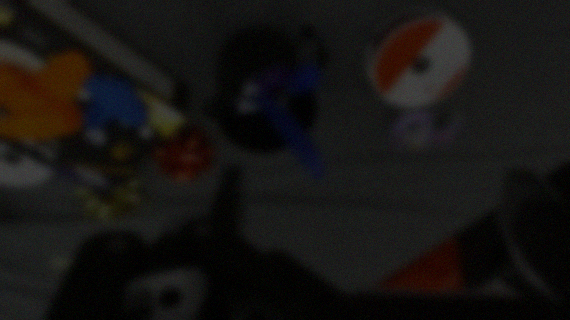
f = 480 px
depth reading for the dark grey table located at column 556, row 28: 49 centimeters.
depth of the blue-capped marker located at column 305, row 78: 30 centimeters.
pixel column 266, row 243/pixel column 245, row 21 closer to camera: Pixel column 245, row 21.
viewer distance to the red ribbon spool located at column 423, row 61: 47 centimeters.
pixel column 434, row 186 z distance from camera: 61 centimeters.
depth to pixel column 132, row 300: 10 centimeters.
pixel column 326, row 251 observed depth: 67 centimeters.
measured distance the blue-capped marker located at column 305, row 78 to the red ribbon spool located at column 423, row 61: 21 centimeters.
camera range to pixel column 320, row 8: 45 centimeters.
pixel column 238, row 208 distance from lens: 13 centimeters.
